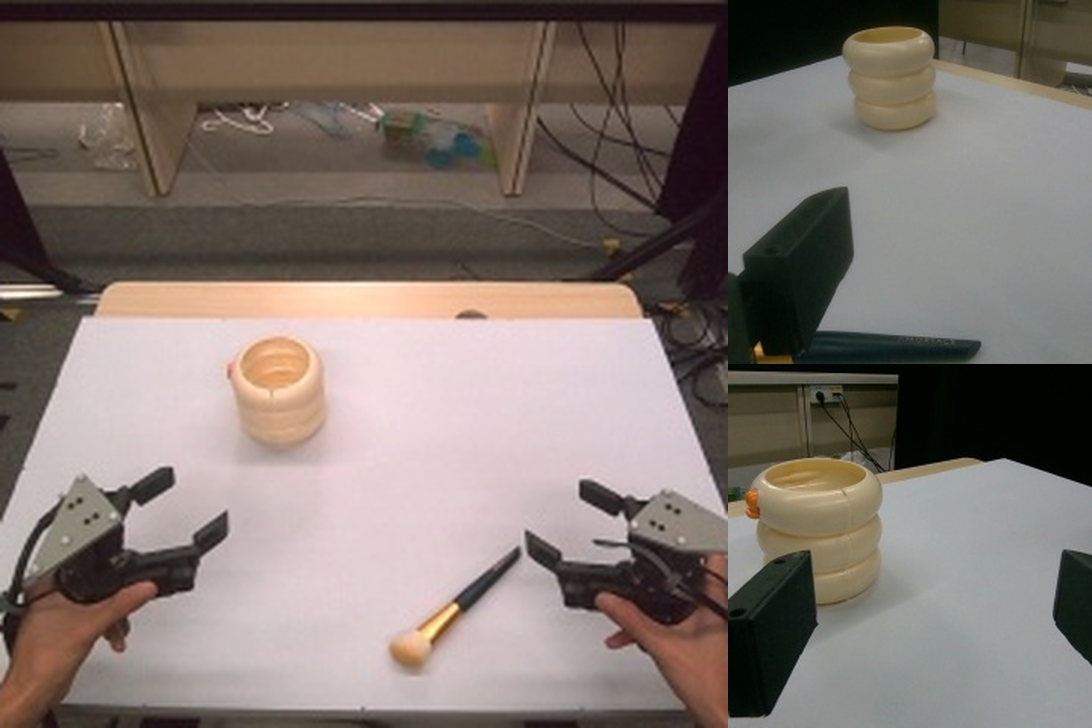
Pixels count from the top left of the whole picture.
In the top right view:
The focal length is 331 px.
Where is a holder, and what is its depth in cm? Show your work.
Position in the image: (890, 78)
Edge pixels: (849, 80), (934, 76)
Span in pixels = sqrt((934 - 849)**2 + (80 - 76)**2) = 85 px
Physical span ~ 9.7 cm
Depth = focal length * physical span / span in pixels = 331 * 9.7 / 85 = 37.8 cm
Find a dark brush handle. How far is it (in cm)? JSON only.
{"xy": [890, 346], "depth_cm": 17.8}
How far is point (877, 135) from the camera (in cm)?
38.7
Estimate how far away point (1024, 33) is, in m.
1.698
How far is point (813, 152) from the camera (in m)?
0.361
